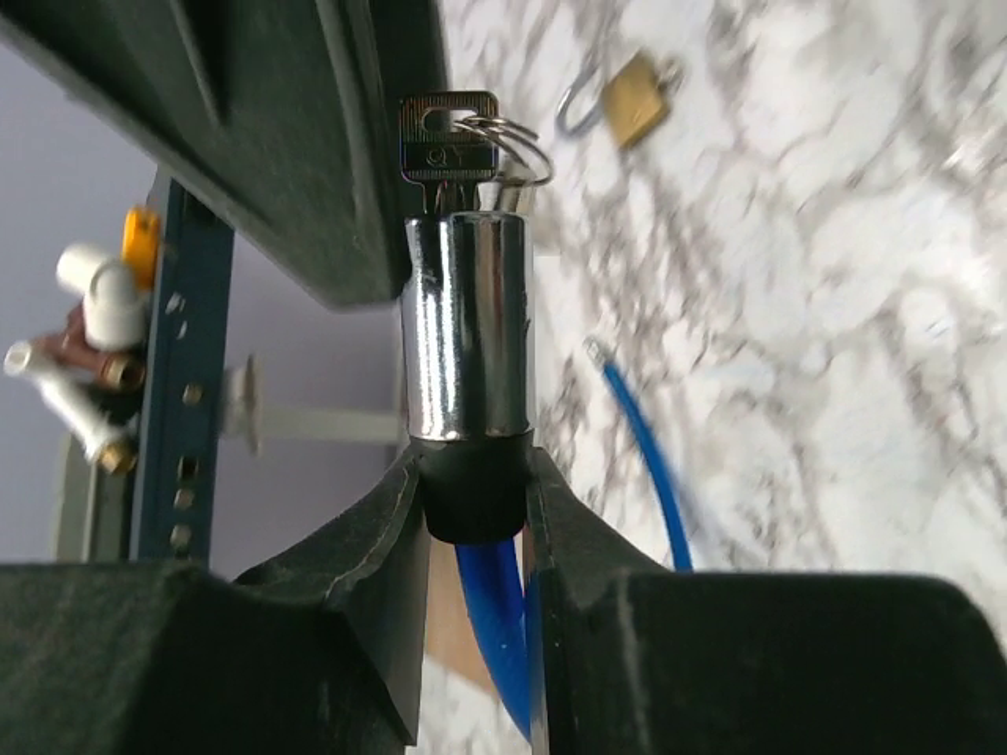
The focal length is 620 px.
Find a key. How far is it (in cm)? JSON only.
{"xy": [446, 158], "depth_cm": 11.1}
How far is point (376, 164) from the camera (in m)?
0.094
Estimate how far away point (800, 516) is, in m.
0.388
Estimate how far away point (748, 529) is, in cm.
41.5
